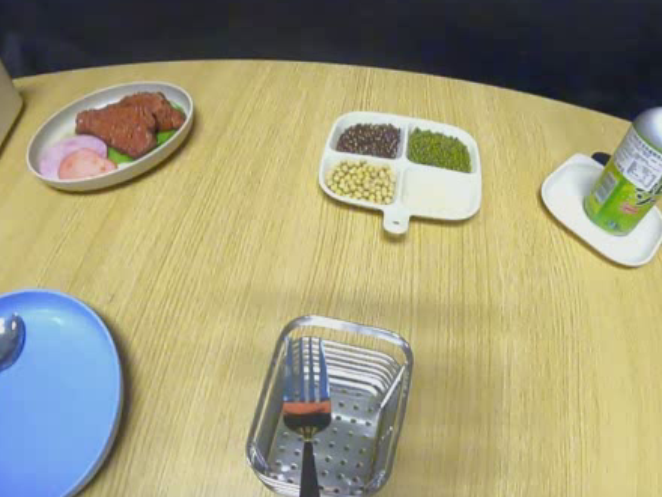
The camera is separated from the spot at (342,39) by 691 millimeters.
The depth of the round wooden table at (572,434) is 307 millimeters.
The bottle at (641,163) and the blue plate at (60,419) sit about 513 millimeters from each other.
